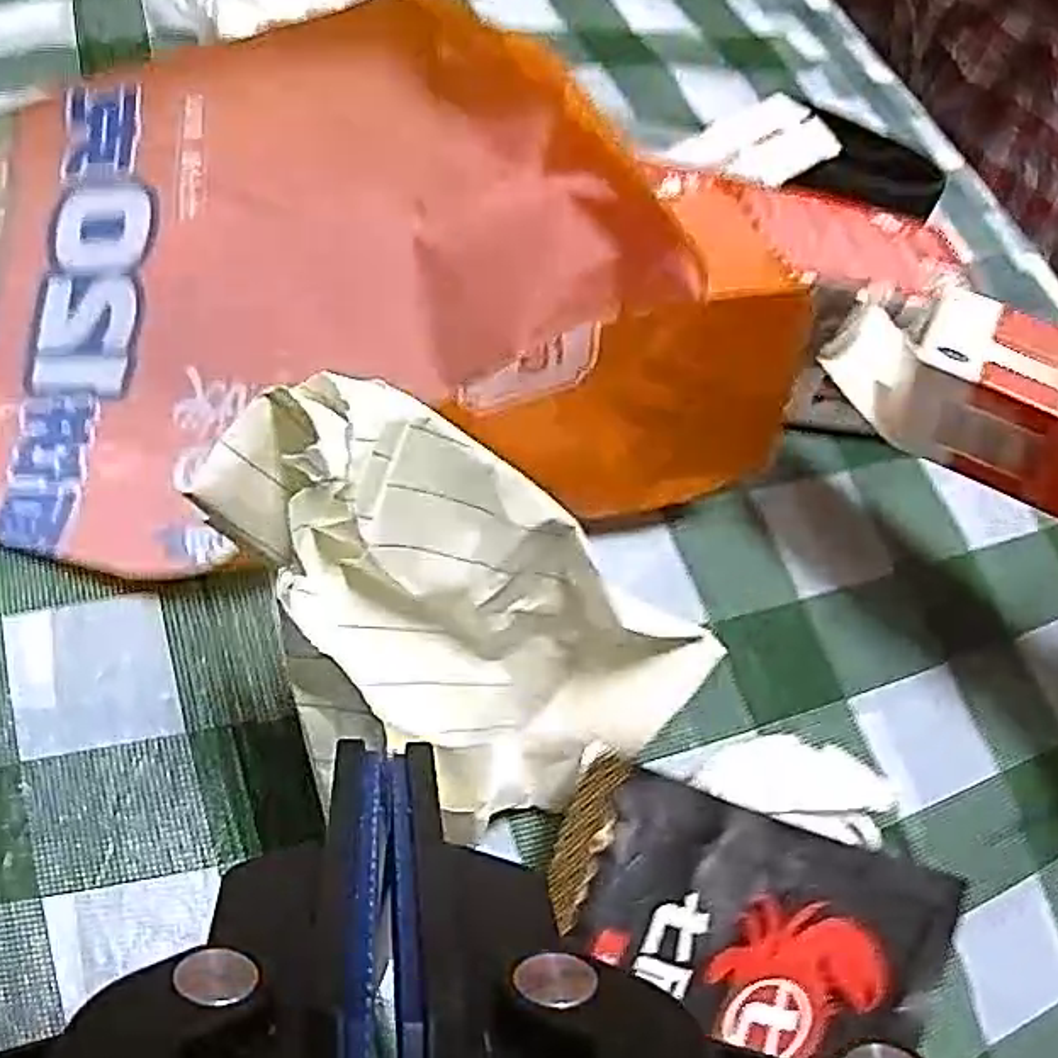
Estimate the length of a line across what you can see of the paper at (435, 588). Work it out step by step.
Physical size ≈ 5.2 cm
Edges: (307, 737), (529, 480)
Size in the image = √((529 - 307)² + (737 - 480)²) = 340 px
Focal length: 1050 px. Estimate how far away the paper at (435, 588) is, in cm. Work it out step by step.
Distance from the camera = focal length · physical size / size in the image = 1050 · 5.2 / 340 = 16.1 cm
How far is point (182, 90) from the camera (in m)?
0.222
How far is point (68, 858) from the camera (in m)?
0.176
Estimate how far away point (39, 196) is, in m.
0.232
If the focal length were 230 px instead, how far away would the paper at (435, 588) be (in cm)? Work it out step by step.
Distance from the camera = focal length · physical size / size in the image = 230 · 5.2 / 340 = 3.5 cm
